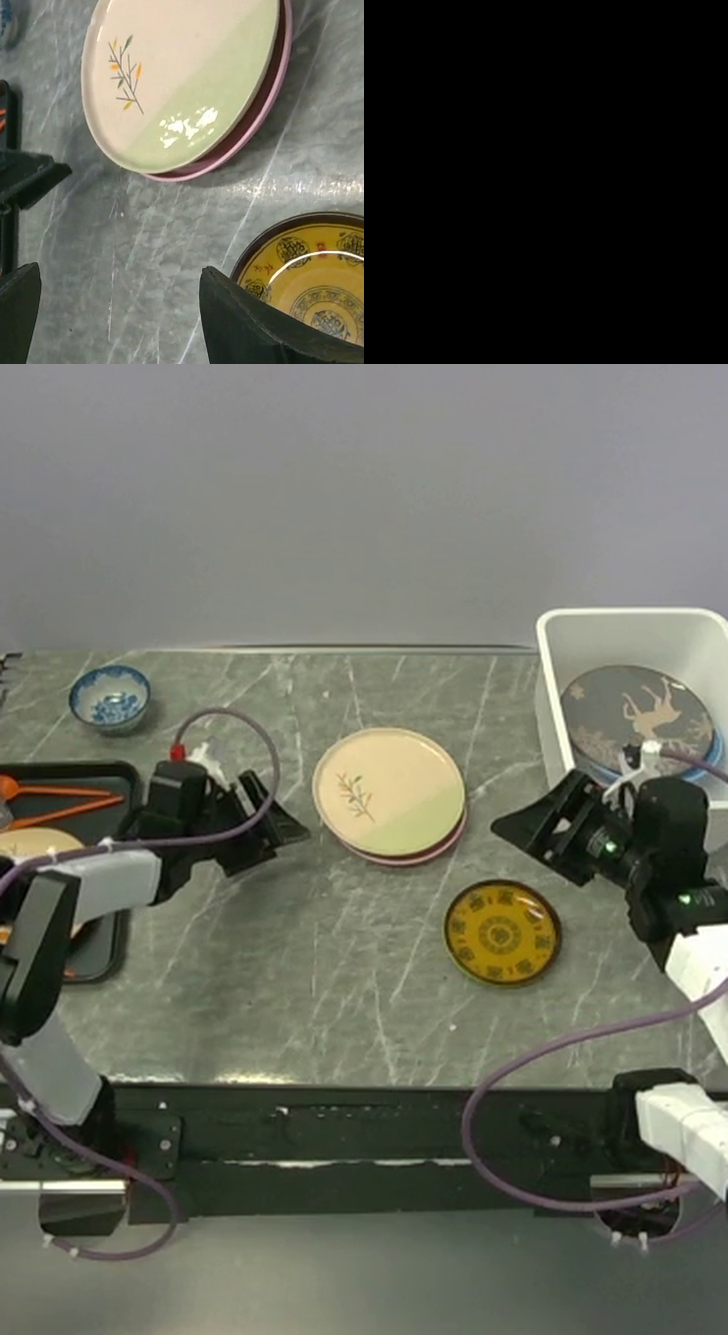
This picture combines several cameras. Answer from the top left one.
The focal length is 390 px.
How far away from the fingertips is the small yellow-patterned plate located at column 340, row 292 (m)? Answer in a sentence.
The gap from the gripper tips to the small yellow-patterned plate located at column 340, row 292 is around 0.170 metres.
